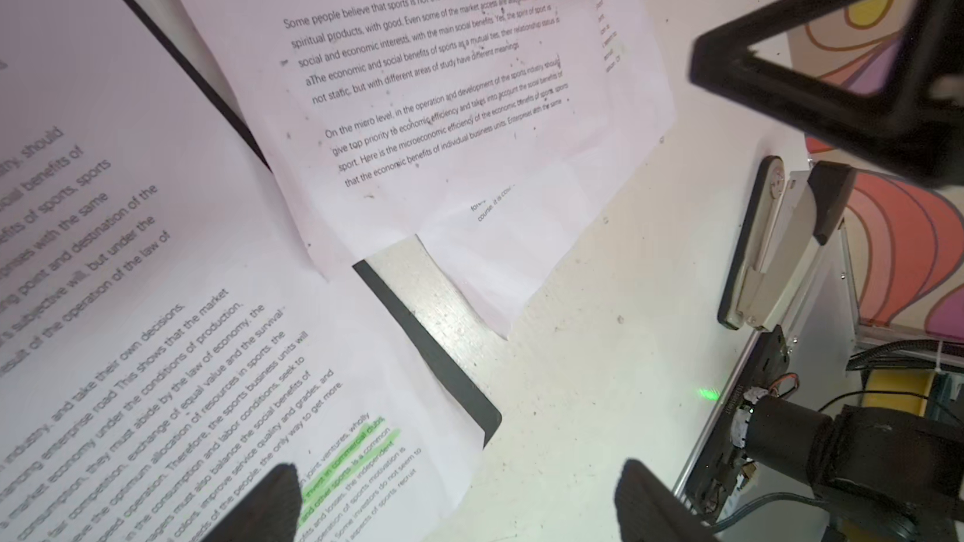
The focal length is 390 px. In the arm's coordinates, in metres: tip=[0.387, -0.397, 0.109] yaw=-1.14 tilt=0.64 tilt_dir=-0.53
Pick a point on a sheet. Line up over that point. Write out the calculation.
Sheet: pixel (131, 317)
Spot straight below the gripper: (339, 370)
Error right in the picture ~ -0.069 m
Error up in the picture ~ 0.030 m
Picture right, in the arm's axes = (cos(yaw), sin(yaw)) = (cos(-1.14), sin(-1.14)) = (0.418, -0.909)
Picture up, in the arm's axes = (-sin(yaw), cos(yaw)) = (0.909, 0.418)
Move = error right * picture right + error up * picture up = -0.069 * (0.418, -0.909) + 0.030 * (0.909, 0.418) = (-0.002, 0.075) m
Goal = tip + move = (0.387, -0.397) + (-0.002, 0.075) = (0.385, -0.322) m
Length of the move = sqrt((-0.002)**2 + 0.075**2) = 0.075 m
Lined up already (within 0.02 m)? 0.075 >= 0.02, so no
